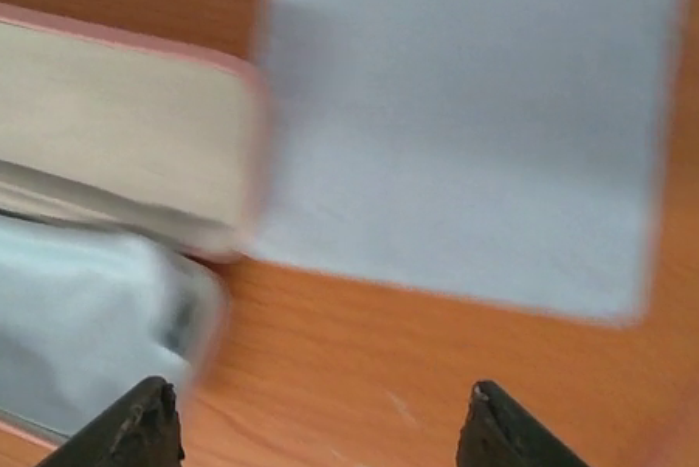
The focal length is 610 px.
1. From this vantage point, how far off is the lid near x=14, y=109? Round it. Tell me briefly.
Around 9 inches.
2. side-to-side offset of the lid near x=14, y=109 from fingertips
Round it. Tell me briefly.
Looks like 4 inches left.
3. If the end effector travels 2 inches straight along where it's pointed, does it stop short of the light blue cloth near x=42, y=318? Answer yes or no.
yes
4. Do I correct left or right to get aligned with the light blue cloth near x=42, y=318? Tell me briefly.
Left, that's it.
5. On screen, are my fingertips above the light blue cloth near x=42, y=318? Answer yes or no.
No.
